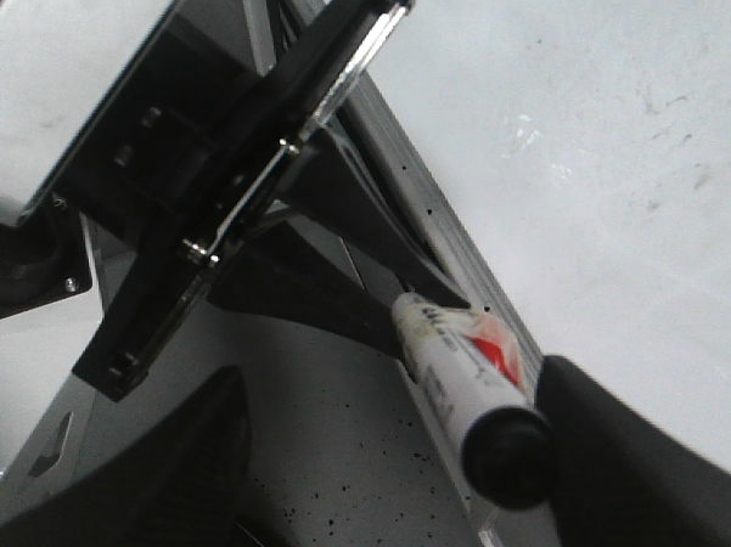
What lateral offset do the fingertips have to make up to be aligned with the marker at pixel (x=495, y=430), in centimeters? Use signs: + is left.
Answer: -1.5
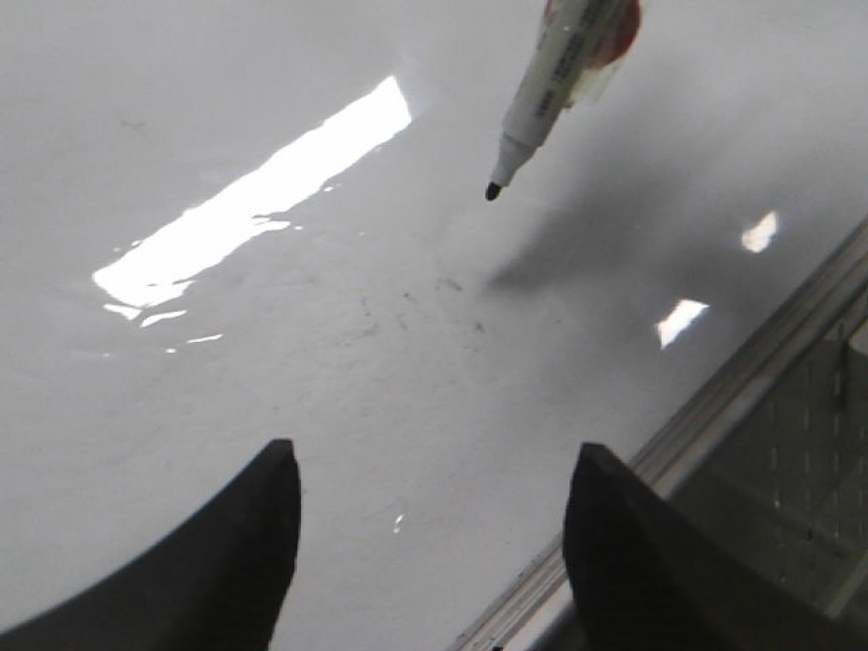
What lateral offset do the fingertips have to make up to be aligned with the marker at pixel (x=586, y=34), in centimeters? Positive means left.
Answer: -4.5
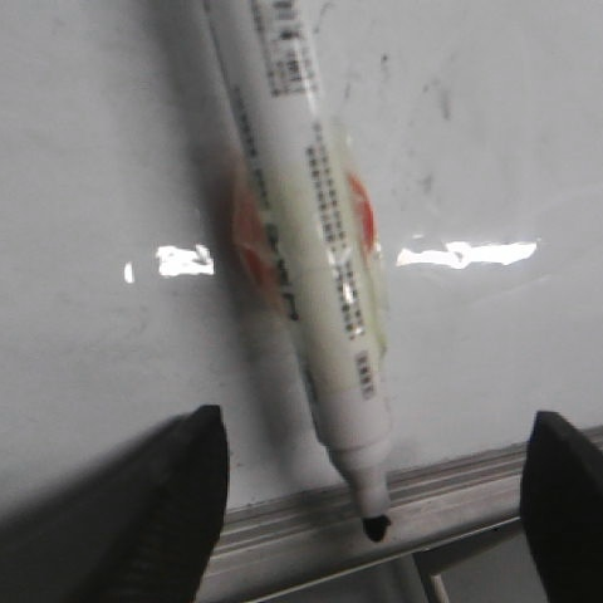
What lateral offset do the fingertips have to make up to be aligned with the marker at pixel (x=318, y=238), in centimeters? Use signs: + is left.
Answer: 1.0
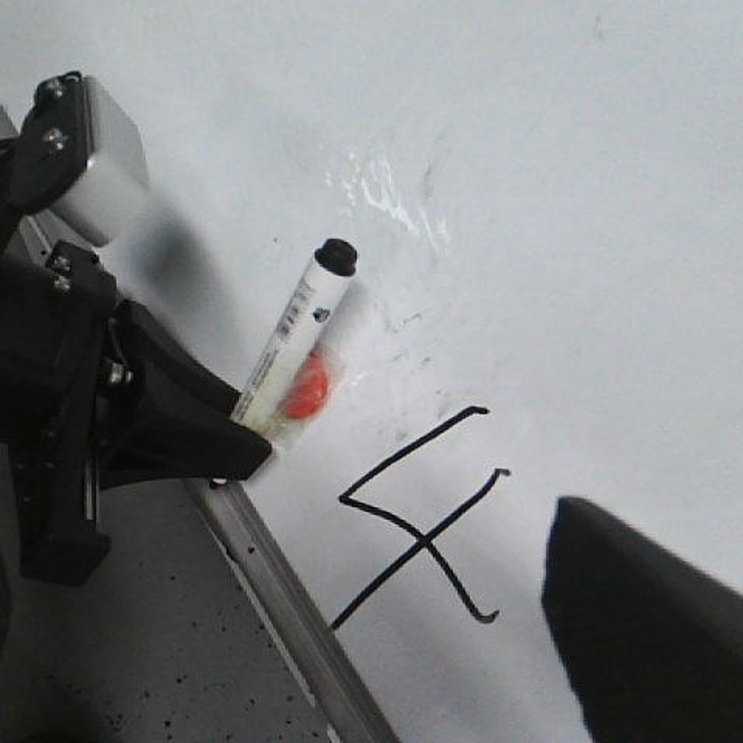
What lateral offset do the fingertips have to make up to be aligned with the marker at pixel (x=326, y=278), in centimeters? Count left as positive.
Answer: -1.8
